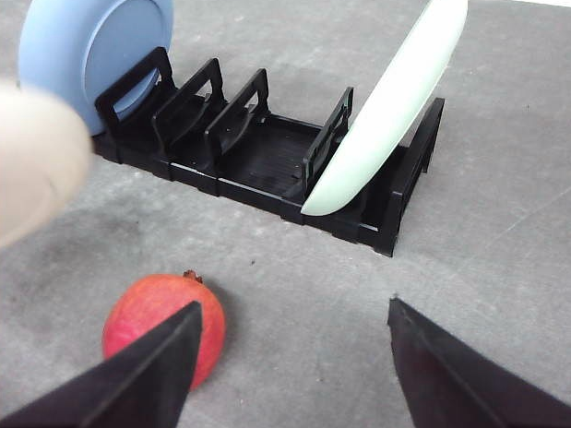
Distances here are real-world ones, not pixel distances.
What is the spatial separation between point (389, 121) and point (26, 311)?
12.80 inches

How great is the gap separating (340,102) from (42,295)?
305mm

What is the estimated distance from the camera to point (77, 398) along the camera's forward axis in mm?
75

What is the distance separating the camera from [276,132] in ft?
1.488

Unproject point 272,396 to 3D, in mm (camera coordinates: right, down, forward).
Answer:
(-9, 127, 291)

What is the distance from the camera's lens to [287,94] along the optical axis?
504mm

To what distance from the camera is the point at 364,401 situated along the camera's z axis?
0.928 feet

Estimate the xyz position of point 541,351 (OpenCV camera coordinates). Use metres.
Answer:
(0.179, 0.097, 0.291)

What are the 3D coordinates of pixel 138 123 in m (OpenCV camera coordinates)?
(-0.160, -0.099, 0.461)

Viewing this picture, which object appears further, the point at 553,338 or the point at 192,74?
the point at 192,74

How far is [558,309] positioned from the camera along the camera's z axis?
30.8 centimetres

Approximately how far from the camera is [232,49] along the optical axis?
57.8 centimetres

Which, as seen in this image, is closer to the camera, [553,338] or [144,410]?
[144,410]

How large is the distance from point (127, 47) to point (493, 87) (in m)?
0.393

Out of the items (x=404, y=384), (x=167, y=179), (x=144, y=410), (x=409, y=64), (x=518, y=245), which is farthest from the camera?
(x=167, y=179)

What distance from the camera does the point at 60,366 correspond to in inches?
12.54

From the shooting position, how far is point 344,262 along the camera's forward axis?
35.1 centimetres

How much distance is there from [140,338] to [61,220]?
1.180 feet

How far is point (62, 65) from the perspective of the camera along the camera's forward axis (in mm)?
333

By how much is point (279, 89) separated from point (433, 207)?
9.52 inches

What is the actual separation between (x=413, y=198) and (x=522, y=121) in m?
0.163

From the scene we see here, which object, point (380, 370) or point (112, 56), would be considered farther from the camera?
point (112, 56)

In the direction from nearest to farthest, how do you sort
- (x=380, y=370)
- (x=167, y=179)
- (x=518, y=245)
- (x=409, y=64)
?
(x=409, y=64) < (x=380, y=370) < (x=518, y=245) < (x=167, y=179)
